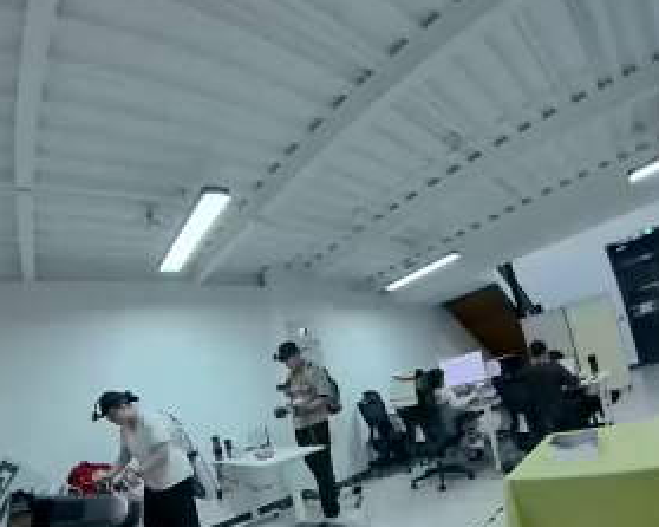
depth at the surface at (88, 443) ... 248 centimeters
less depth (the surface at (568, 220) vs the surface at (379, 310)) ... the surface at (568, 220)
the surface at (227, 301) depth (from camera) ... 410 centimeters
deeper object, the surface at (594, 168) vs the surface at (447, 126) ... the surface at (594, 168)
3D distance between the surface at (102, 343) and the surface at (568, 220) ... 568 centimeters
